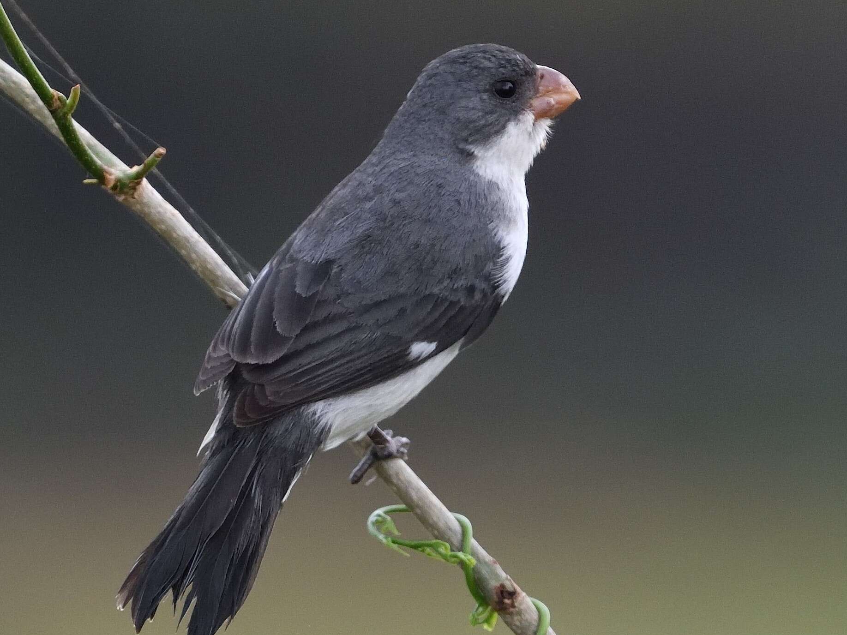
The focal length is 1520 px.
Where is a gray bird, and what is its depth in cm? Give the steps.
Pixel: (355, 314)
Opposite edges: (142, 626), (529, 64)
Size in the image = √((529 − 142)² + (626 − 64)²) = 682 px
Physical size ≈ 10.5 cm
Distance = focal length × physical size ÷ size in the image = 1520 × 10.5 ÷ 682 = 23.4 cm
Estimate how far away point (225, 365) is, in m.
0.230
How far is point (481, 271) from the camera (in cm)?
24.2
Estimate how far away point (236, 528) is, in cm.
21.2
